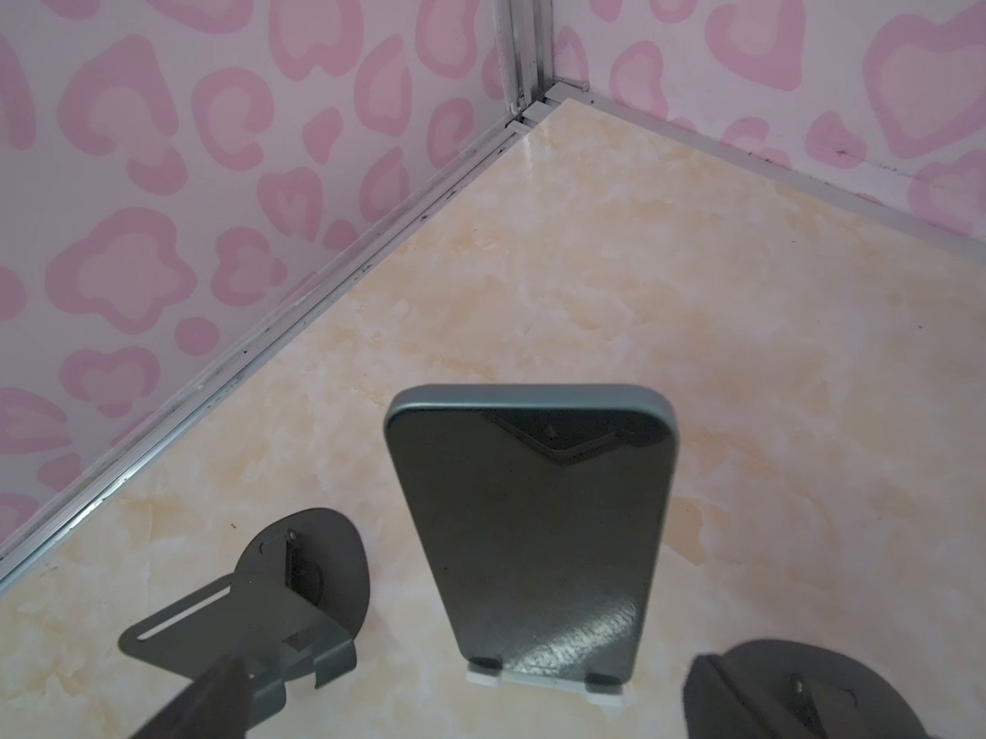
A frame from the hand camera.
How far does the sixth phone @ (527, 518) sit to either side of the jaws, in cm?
Looks like 2 cm to the right.

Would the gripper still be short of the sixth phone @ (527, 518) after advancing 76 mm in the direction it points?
No.

